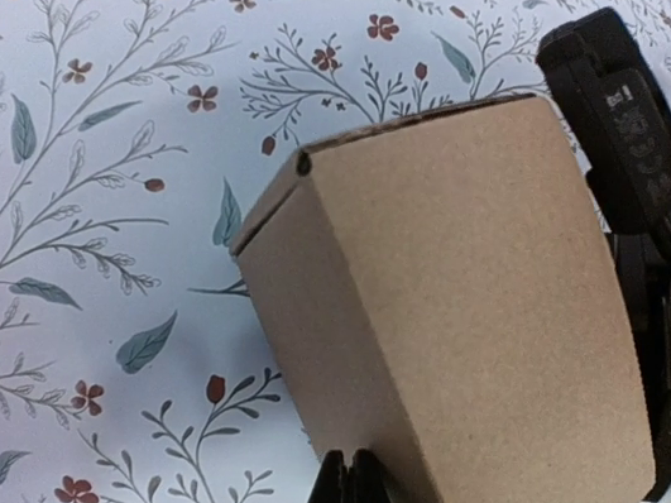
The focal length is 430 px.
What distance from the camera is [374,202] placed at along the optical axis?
2.60 inches

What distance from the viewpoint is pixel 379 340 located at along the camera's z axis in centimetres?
6.4

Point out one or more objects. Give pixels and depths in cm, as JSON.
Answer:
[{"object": "box", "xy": [451, 317], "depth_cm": 6.8}]

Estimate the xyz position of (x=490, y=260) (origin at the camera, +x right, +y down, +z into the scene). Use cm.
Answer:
(2.7, 0.2, 7.2)

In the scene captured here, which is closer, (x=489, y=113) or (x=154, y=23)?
(x=489, y=113)

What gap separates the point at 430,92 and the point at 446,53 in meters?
0.027

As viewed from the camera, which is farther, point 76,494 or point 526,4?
point 526,4

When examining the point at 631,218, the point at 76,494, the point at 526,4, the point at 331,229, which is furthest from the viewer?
the point at 526,4

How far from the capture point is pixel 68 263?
0.152 m

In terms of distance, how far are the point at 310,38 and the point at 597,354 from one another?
17.3 cm

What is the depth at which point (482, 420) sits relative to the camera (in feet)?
0.222

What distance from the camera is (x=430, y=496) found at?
6.6 cm

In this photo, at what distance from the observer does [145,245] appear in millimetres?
160

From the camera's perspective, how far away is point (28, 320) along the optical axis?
14.6 cm

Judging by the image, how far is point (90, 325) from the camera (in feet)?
0.498

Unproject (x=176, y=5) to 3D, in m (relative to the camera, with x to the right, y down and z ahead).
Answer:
(-0.076, -0.115, 0.171)

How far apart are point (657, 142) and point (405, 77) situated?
0.440 ft
